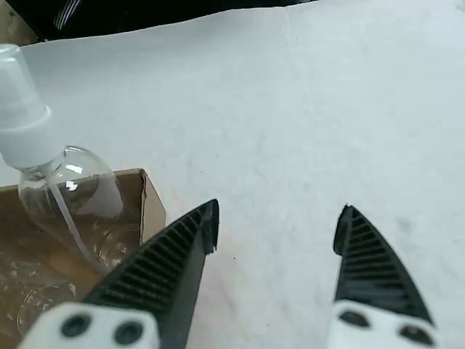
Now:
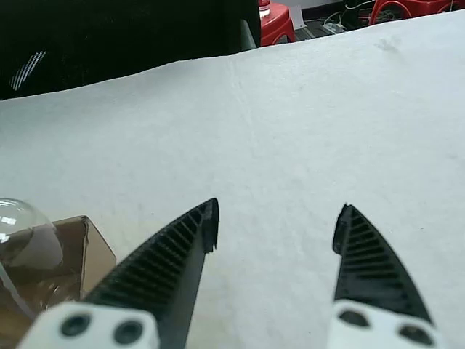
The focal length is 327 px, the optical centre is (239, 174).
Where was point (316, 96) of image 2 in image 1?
[381, 59]
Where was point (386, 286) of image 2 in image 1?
on the gripper
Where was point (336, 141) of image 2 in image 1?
[400, 112]
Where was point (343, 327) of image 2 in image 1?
on the gripper
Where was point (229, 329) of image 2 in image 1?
[275, 292]
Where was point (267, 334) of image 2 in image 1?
[313, 302]
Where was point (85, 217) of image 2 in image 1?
[142, 170]
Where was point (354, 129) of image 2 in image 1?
[421, 100]
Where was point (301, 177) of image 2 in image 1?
[358, 148]
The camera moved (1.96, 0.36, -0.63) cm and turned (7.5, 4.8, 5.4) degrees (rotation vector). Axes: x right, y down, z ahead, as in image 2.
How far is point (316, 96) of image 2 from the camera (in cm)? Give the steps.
Same point in image 1: (381, 59)
Lens distortion: small
Corrected for the turn = (381, 59) rotated by (-7.5, -4.8, -5.4) degrees = (336, 97)
Disparity in x = 336 - 316 = 20 px
Pixels from centre = 336 - 239 = 97 px
Depth = (focal length * move right - pixels from centre * move ahead) / disparity = (327 * 1.96 - 97 * (-0.63)) / 20 = (640.92 - (-61.11)) / 20 = 702.03 / 20 = 35.1 cm
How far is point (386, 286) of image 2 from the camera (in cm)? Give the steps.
Same point in image 1: it moves with the camera, so can't triangulate
Estimated depth ≈ 8.9 cm
